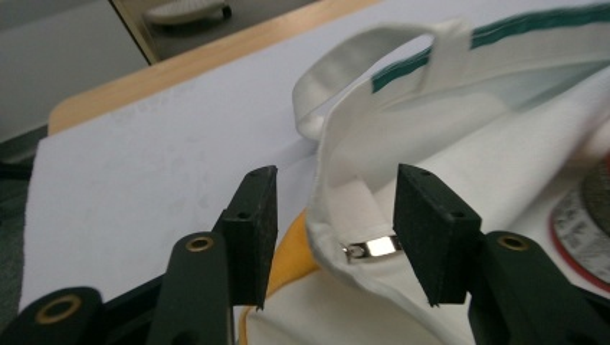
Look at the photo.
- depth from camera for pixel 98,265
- Around 209 mm.
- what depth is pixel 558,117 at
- I'd estimate 180 mm.
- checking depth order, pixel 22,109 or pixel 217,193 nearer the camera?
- The closer one is pixel 217,193.
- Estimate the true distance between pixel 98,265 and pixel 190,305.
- About 202 mm.
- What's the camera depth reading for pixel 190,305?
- About 52 mm from the camera.
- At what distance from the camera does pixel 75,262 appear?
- 213 mm from the camera.
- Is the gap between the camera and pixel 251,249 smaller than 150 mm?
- Yep
